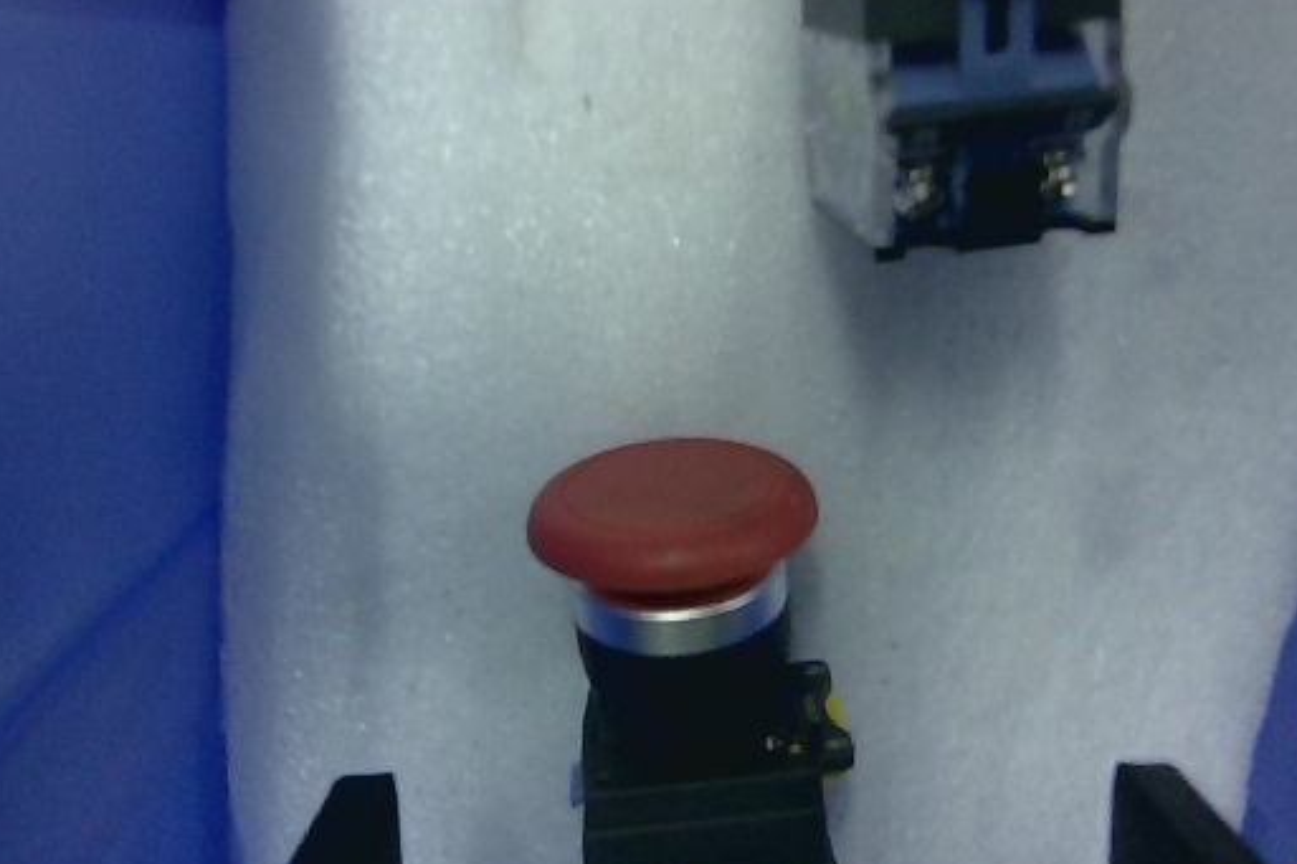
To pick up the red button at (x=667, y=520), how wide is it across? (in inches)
around 1.5 inches

